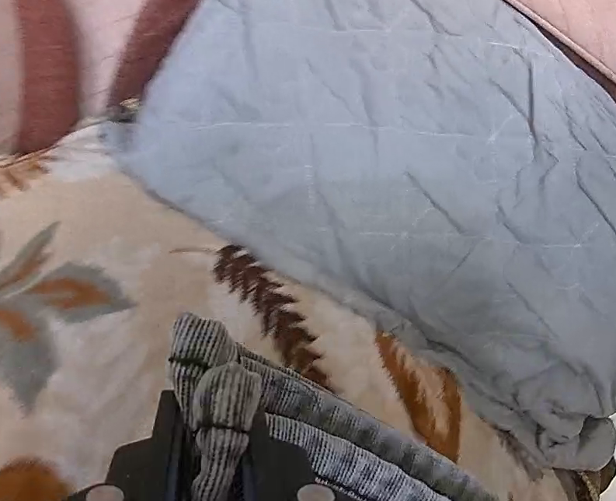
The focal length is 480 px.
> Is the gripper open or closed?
It is closed on a piece of striped grey fabric.
> Say how far the spot @ <339, 446> is from pixel <58, 425>. [inches]
6.5
> The spot @ <339, 446> and pixel <145, 421>: which of them is farther from the lens?
pixel <145, 421>
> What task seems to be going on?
Picking up or moving striped fabric
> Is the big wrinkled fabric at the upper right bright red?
No, it's pale grey-blue.
> Does pixel <271, 94> appear closer to the camera than pixel <216, 451> in this picture? Write 1 for yes and 0 for no.
0
